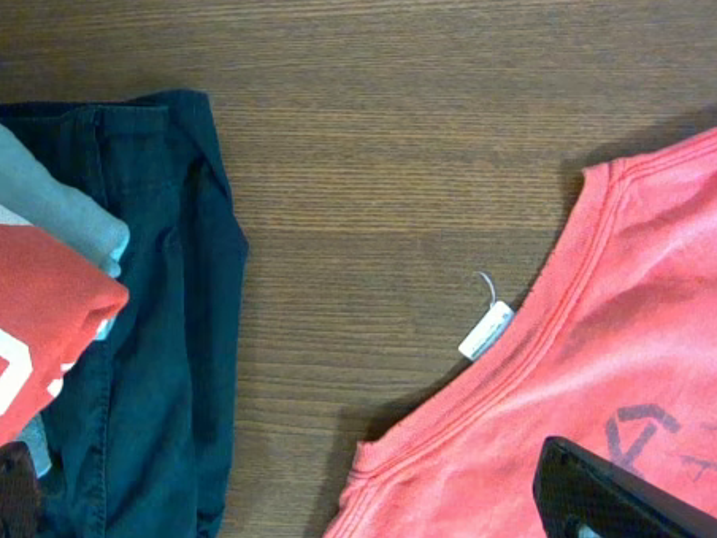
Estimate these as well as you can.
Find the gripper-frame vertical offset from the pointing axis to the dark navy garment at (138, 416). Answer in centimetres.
7.7cm down.
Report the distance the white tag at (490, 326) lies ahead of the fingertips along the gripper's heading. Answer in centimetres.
14.8cm.
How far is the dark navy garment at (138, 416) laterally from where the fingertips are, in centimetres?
6.6cm left.
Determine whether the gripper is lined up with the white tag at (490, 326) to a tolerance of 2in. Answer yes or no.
No.
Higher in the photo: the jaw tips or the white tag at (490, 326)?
The white tag at (490, 326).
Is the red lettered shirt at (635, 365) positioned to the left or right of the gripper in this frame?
Right.
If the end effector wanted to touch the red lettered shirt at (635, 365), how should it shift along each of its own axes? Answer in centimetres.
16.4cm right, then 6.9cm down, then 13.1cm forward.
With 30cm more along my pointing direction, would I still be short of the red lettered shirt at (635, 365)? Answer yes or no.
No.
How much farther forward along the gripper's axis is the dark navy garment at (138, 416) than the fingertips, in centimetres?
10.5cm.
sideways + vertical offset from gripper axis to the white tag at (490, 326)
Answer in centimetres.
9.9cm right, then 5.7cm down.
